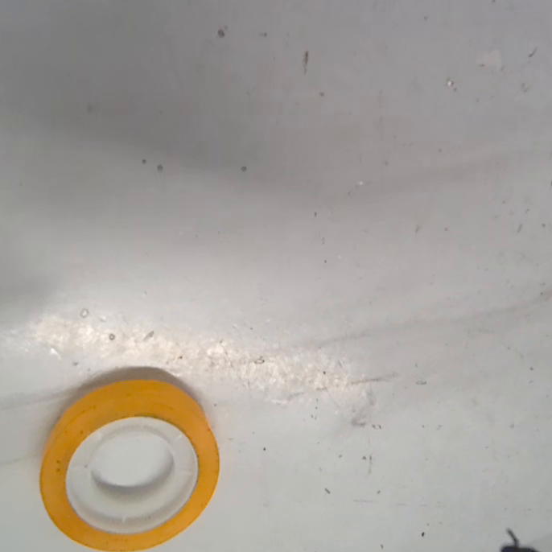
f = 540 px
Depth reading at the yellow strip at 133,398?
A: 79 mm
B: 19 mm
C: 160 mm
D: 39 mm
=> C
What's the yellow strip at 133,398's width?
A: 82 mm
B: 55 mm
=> B
